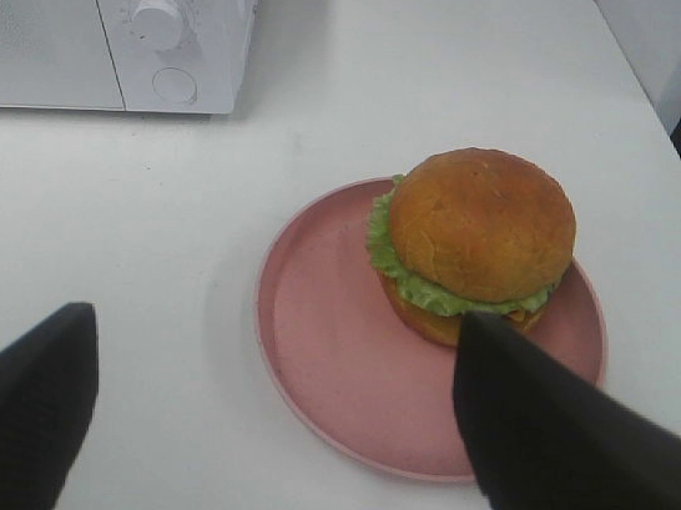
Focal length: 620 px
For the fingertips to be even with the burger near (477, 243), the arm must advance 164 mm.
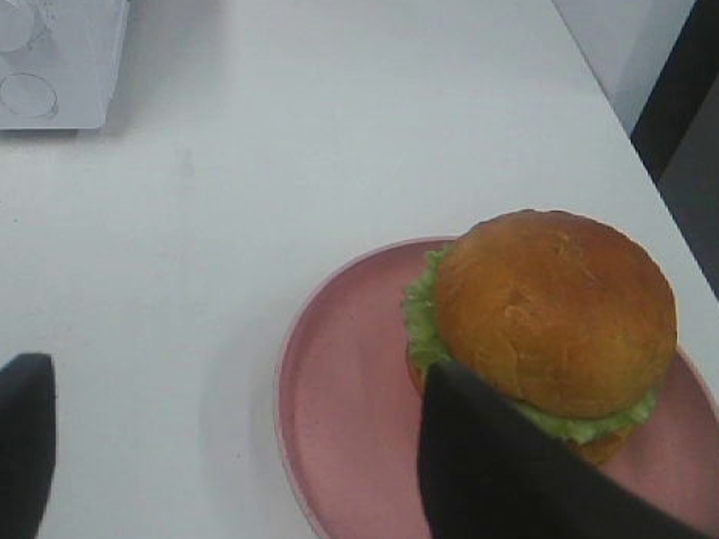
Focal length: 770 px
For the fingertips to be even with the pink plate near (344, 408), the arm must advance 203 mm.
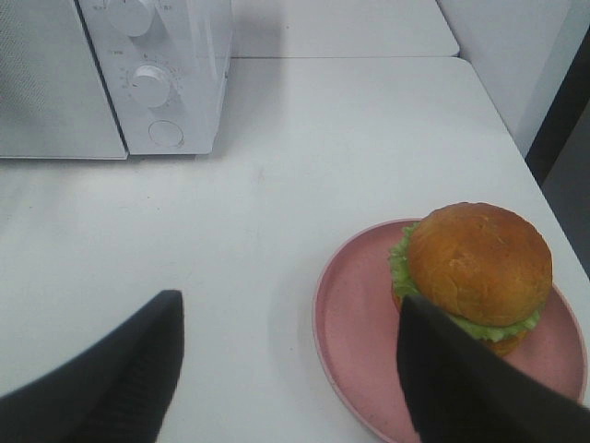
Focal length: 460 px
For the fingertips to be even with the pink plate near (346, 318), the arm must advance 205 mm.
